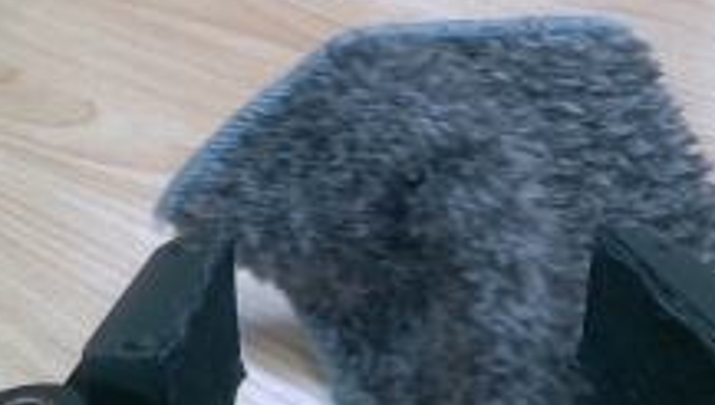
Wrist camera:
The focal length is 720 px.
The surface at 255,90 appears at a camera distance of 23 centimetres.
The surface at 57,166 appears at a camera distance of 22 centimetres.
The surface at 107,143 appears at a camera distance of 22 centimetres.
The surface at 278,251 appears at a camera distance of 18 centimetres.
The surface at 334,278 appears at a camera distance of 18 centimetres.
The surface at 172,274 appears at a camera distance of 9 centimetres.
